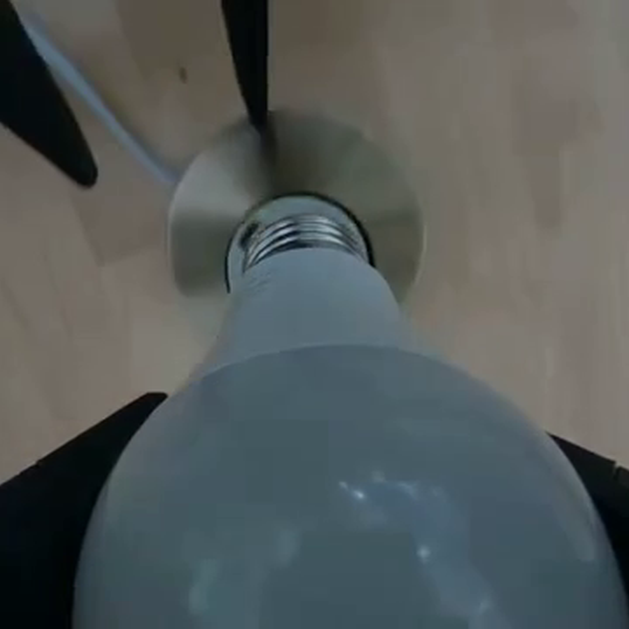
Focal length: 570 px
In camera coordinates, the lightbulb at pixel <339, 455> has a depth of 5.5 cm.
